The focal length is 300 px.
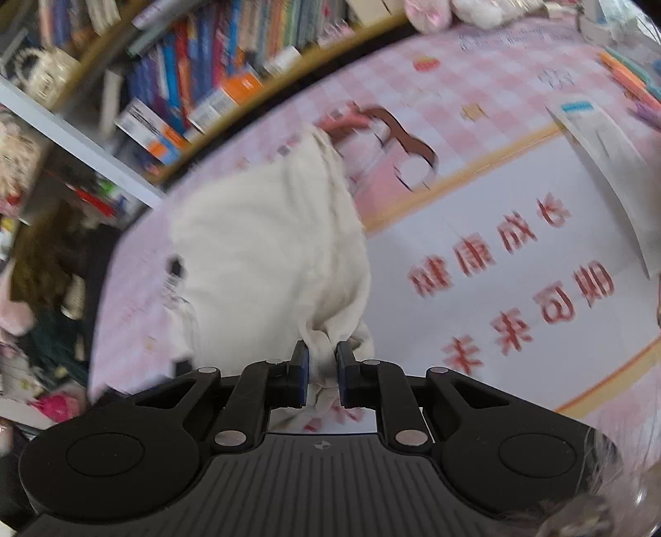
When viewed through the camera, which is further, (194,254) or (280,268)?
(194,254)

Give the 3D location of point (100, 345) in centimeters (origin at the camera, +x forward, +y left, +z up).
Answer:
(48.5, 43.2, -14.1)

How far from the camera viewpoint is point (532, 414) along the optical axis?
5.6 cm

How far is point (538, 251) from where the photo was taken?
17.5cm

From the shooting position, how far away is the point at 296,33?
1.379 ft

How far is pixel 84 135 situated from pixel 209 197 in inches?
15.46

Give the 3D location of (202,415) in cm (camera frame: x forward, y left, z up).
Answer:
(7.0, 3.1, -3.7)

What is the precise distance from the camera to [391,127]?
30.1cm

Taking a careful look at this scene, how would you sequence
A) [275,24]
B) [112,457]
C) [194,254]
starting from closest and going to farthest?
[112,457] < [194,254] < [275,24]

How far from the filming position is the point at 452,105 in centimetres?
26.9

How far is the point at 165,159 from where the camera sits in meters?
0.519

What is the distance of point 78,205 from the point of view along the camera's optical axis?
0.649 meters

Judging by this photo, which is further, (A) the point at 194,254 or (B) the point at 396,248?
(A) the point at 194,254

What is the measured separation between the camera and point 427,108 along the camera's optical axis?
28.5 centimetres

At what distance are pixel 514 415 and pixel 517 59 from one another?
1.310 ft

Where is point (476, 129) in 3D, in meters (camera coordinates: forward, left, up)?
(0.241, -0.149, 0.137)

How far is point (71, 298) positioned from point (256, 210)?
0.600 m

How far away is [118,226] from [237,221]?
601mm

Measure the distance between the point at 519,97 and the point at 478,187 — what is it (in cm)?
13.4

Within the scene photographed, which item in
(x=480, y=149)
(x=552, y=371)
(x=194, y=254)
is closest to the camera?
(x=552, y=371)

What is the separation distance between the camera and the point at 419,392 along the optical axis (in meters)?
0.082

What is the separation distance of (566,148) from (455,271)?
0.158 meters

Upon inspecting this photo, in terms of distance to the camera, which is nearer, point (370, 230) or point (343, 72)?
point (370, 230)
